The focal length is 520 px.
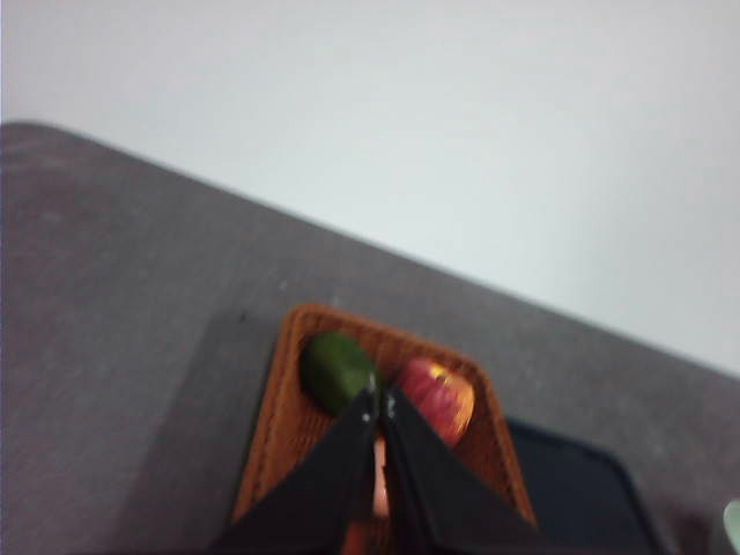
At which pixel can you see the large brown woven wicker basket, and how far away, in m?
(283,405), 0.363 m

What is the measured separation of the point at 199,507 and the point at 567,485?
33.6 centimetres

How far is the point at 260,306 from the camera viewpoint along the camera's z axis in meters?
0.54

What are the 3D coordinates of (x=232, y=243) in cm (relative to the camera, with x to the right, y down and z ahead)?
(-18.2, -4.0, 62.8)

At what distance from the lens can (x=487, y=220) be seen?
0.77m

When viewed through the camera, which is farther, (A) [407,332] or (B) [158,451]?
(A) [407,332]

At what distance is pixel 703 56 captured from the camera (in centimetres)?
66.7

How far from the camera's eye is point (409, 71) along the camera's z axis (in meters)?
0.67

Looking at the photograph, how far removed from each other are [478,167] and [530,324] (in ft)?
0.80

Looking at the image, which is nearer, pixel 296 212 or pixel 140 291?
pixel 140 291

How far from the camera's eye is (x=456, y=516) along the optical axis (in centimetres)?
7.5

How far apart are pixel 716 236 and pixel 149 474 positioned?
0.81 metres

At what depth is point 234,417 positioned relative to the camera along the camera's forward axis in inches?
16.24

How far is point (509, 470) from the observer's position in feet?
1.28

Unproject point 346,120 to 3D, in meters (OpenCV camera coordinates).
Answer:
(-0.051, -0.207, 0.696)

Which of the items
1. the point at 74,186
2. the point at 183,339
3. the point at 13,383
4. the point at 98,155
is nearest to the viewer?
the point at 13,383

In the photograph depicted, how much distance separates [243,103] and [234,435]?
17.75 inches

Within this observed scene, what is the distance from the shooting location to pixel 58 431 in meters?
0.34
